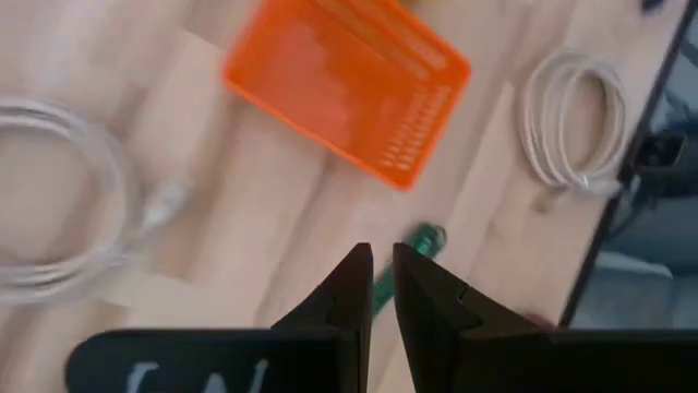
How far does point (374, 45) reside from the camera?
29.4 cm

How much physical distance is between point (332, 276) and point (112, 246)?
245 millimetres

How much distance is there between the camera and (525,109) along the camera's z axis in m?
0.345

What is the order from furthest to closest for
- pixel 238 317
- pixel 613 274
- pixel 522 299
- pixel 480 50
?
pixel 613 274, pixel 522 299, pixel 480 50, pixel 238 317

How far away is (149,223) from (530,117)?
1.170 ft

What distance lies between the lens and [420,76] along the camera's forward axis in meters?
0.301

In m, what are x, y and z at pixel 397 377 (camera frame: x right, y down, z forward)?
(0.045, 0.174, 0.347)

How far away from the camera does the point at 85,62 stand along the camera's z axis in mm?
239

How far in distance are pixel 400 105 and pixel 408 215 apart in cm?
10.0

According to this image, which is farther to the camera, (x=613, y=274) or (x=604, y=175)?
(x=613, y=274)

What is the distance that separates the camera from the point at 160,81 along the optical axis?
25.5 cm

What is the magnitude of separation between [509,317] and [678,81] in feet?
1.808

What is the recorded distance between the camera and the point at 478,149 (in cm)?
34.8

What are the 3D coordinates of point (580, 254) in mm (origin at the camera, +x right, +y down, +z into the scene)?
(267, 64, 409)

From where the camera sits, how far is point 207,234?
27.6 centimetres

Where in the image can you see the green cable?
(423,240)

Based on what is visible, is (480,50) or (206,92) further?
(480,50)

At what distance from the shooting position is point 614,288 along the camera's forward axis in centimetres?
43.4
